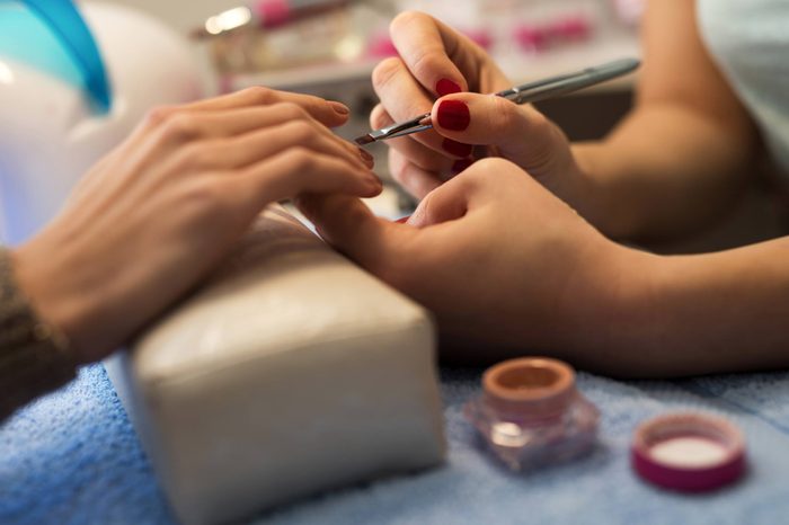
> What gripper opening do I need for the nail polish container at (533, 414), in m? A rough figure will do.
roughly 0.04 meters
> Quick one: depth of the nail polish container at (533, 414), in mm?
Maybe 391 millimeters.
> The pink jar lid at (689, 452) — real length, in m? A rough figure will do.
around 0.03 meters
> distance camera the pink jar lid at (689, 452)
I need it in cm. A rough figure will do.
I'd estimate 39 centimeters.
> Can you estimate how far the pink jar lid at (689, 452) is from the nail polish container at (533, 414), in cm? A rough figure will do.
My estimate is 5 centimeters.
